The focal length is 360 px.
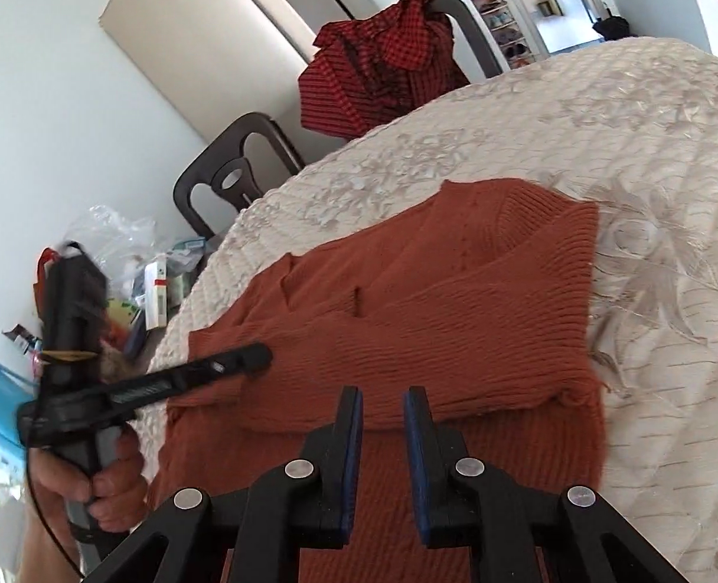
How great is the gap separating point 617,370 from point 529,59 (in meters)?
3.264

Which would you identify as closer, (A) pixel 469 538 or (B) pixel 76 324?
(A) pixel 469 538

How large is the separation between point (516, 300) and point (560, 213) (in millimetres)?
69

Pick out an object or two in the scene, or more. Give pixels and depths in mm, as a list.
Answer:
- table (678, 205): 135 mm

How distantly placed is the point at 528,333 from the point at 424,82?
2.278 feet

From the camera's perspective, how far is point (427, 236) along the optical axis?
242 millimetres

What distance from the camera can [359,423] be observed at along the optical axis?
98 millimetres

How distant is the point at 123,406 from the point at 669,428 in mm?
238

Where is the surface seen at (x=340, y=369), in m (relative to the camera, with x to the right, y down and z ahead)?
(-0.009, 0.040, 0.184)

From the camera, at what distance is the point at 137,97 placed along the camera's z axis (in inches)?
39.45

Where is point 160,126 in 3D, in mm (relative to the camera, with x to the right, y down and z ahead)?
(-727, -605, 1084)

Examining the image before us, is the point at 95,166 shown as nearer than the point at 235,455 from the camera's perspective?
No

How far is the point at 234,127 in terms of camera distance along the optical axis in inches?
31.24

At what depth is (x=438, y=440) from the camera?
0.286ft

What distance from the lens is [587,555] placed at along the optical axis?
42mm

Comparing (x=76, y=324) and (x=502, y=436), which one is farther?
(x=76, y=324)

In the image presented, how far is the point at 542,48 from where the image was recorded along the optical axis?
7.418 ft

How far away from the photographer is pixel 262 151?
2.781ft
